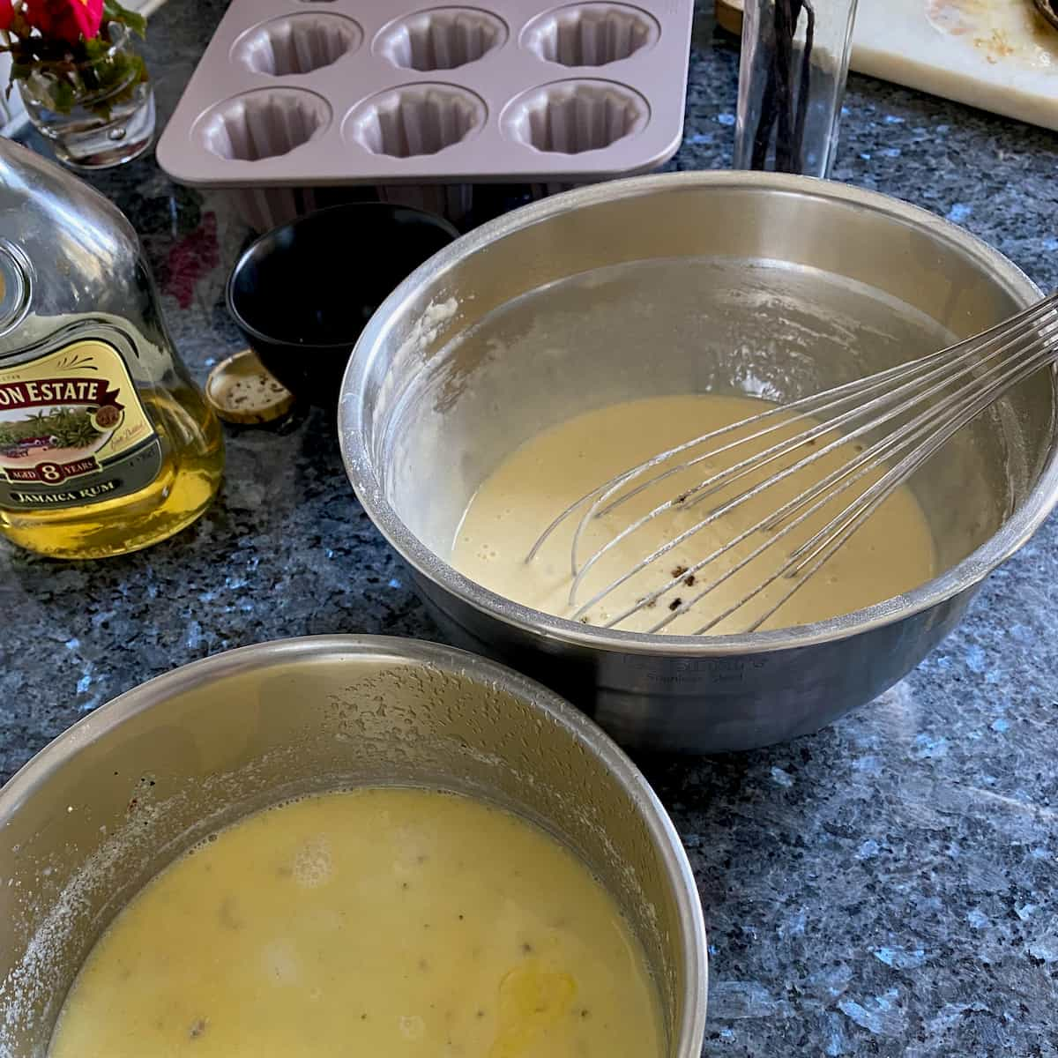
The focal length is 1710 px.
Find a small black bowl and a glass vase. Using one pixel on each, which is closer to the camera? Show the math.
Small black bowl: at (324, 286), depth ~ 79.0 cm
Glass vase: at (94, 106), depth ~ 87.8 cm
Depths: 79.0 < 87.8
Closer to the camera: small black bowl
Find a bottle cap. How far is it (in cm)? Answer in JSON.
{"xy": [247, 391], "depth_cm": 78.6}
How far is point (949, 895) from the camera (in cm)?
61.8
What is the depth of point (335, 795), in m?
0.65
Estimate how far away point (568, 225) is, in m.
0.72
